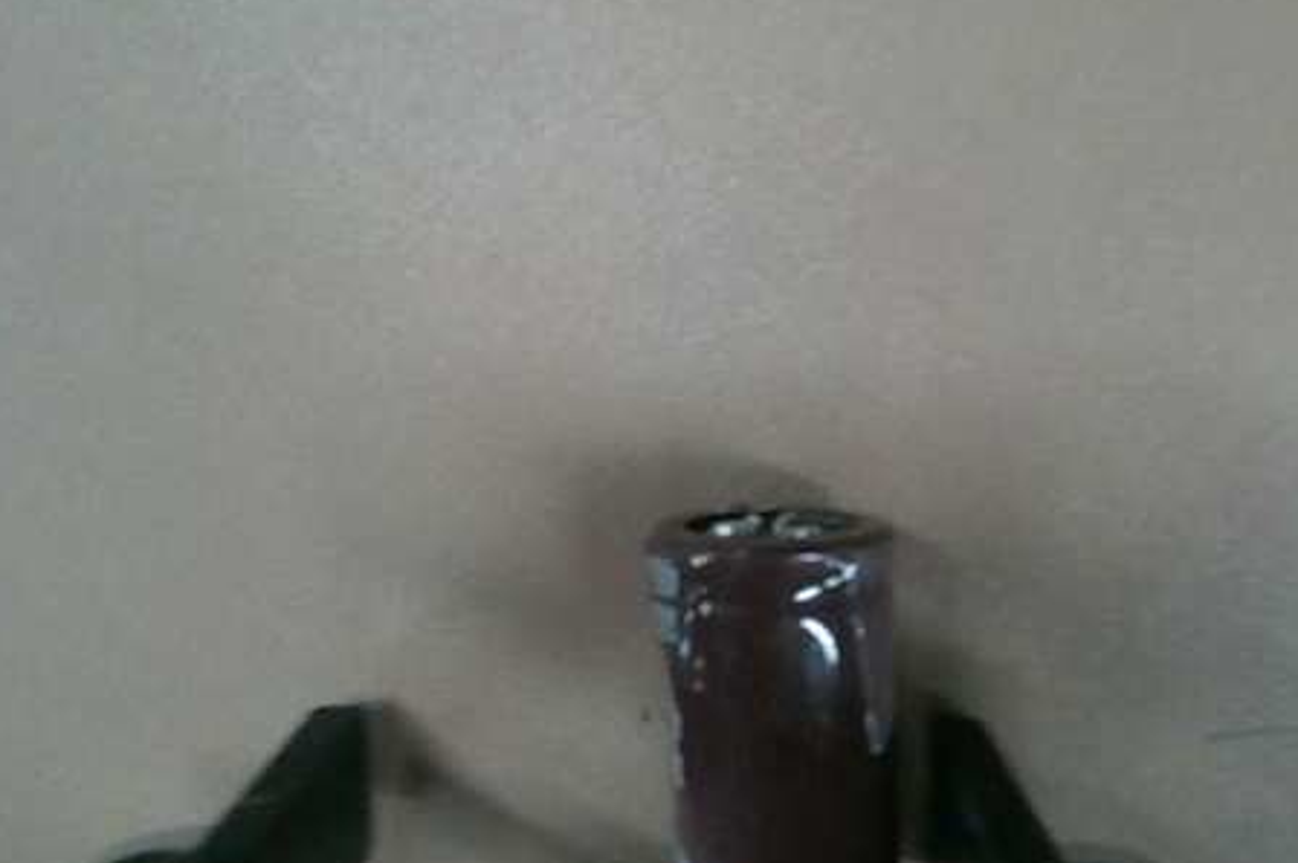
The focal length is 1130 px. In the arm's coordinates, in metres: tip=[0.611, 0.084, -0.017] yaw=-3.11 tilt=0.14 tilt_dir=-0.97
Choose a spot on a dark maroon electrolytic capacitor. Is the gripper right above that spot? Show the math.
Dark maroon electrolytic capacitor: pixel (780, 789)
Spot straight below the gripper: (645, 786)
Gap right in the image ~ 0.020 m
Gap up in the image ~ 0.013 m
Image right, in the arm's axes = (cos(yaw), sin(yaw)) = (cos(-3.11), sin(-3.11)) = (-1.000, -0.032)
Image up, in the arm's axes = (-sin(yaw), cos(yaw)) = (0.032, -1.000)
Move = gap right * image right + gap up * image up = 0.020 * (-1.000, -0.032) + 0.013 * (0.032, -1.000) = (-0.020, -0.014) m
Target = tip + move = (0.611, 0.084) + (-0.020, -0.014) = (0.591, 0.070) m
Distance to move = sqrt((-0.020)**2 + (-0.014)**2) = 0.024 m
Lined up (within 0.02 m)? 0.024 >= 0.02, so no
